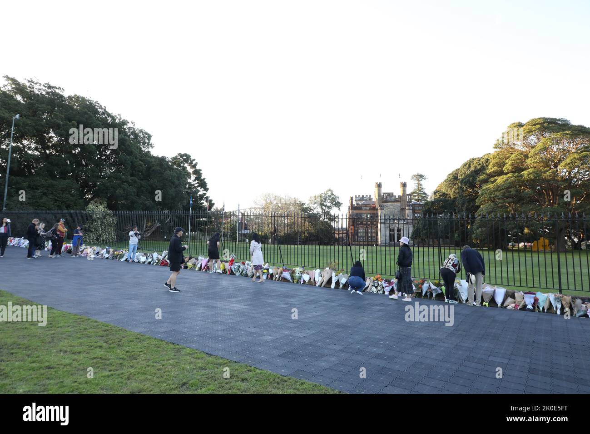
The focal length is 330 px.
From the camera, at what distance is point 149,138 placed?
139 feet

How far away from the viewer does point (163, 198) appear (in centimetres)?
3622

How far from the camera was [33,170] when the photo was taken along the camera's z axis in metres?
30.4

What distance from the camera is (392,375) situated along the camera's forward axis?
167 inches

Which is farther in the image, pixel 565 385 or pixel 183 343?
pixel 183 343

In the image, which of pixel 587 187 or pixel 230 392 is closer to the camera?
pixel 230 392

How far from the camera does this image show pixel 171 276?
9.83 m

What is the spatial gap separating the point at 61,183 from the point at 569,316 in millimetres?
35076

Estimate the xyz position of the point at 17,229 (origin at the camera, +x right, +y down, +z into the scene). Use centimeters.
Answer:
(-2079, 96, 2490)

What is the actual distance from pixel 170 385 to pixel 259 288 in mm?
7102

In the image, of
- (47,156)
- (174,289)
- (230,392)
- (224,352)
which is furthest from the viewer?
(47,156)

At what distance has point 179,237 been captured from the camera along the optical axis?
10164mm

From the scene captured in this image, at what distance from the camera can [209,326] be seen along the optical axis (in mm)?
6280

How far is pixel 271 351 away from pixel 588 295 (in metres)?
9.17

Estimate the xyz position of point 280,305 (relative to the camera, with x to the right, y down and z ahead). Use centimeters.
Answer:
(-37, 224, 841)

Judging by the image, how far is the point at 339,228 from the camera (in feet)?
43.4

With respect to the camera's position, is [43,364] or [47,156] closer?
[43,364]

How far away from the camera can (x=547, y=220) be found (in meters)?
8.82

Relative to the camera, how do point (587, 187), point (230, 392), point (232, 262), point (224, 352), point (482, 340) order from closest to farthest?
point (230, 392), point (224, 352), point (482, 340), point (232, 262), point (587, 187)

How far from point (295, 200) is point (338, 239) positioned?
124 ft

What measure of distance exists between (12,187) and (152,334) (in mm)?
31170

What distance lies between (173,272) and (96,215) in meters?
15.3

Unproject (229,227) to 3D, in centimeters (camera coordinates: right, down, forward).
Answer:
(-363, 59, 1839)
